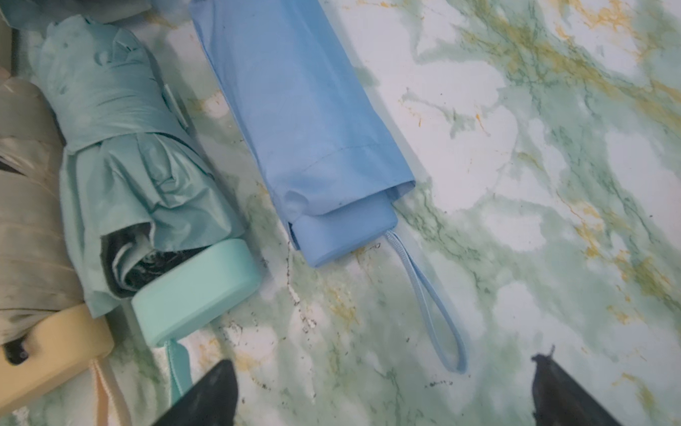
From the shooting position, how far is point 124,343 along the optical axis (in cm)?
19.3

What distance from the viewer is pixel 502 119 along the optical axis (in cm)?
21.2

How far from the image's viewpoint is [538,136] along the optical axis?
209 millimetres

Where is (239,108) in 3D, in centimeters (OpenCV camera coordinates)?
(-5.1, -5.2, 17.9)

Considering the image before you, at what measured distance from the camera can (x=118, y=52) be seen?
7.72 inches

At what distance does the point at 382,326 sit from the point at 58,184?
185mm

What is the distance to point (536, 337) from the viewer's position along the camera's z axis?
18.3 cm

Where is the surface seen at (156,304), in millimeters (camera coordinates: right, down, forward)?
(-79, 36, 160)

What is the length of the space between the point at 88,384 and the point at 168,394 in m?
0.040

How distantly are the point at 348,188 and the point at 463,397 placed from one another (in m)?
0.118

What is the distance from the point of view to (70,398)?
0.188 meters

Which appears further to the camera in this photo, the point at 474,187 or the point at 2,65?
the point at 2,65

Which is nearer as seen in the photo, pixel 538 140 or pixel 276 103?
pixel 276 103

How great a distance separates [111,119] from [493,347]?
0.737 ft

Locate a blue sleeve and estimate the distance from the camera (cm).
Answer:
[293,90], 17.9 cm

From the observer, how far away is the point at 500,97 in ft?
0.710

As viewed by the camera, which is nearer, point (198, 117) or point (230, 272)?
point (230, 272)

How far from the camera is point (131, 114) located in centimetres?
17.9
